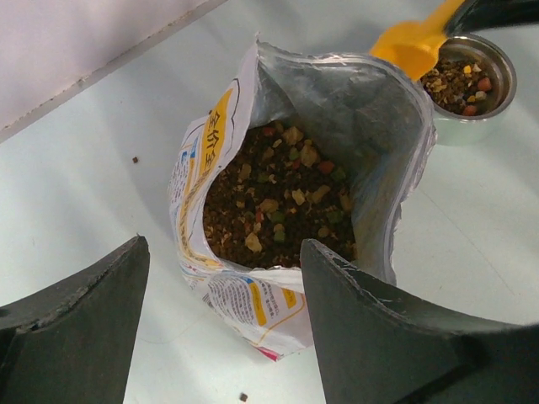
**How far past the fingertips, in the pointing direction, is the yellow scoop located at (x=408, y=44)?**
0.243 meters

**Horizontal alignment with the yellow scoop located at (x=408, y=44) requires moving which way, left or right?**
right

